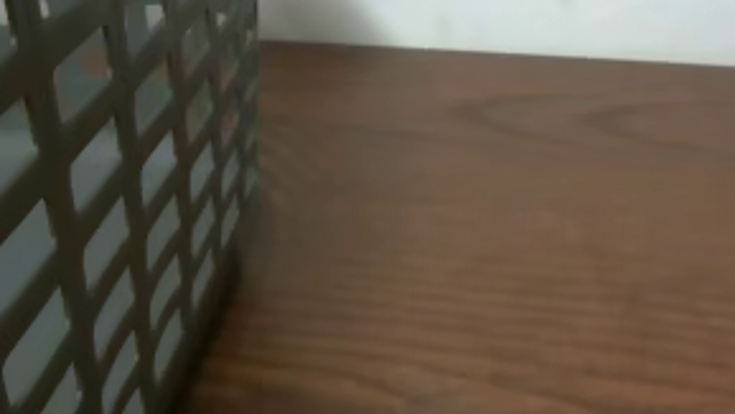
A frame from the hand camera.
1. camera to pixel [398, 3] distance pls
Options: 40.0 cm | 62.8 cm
62.8 cm
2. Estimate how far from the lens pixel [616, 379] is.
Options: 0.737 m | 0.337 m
0.337 m
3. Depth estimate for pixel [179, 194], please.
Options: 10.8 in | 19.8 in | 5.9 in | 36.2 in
10.8 in
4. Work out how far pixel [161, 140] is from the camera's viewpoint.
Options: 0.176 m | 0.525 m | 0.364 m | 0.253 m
0.253 m
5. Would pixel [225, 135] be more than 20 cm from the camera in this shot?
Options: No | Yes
Yes
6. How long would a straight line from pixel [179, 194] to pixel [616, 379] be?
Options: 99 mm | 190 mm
190 mm
